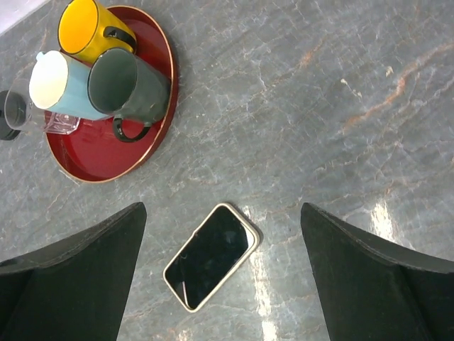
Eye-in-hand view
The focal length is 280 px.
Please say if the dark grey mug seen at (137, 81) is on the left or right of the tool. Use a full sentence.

Measured against the claw, the dark grey mug seen at (137, 81) lies left.

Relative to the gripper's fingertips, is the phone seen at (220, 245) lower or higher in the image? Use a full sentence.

The phone seen at (220, 245) is lower in the image.

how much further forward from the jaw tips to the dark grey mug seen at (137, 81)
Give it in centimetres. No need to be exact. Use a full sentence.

The approach-axis offset between the TCP and the dark grey mug seen at (137, 81) is 23cm.

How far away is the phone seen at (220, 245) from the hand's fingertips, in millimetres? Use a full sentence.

Measured from the fingertips, the phone seen at (220, 245) is 233mm away.

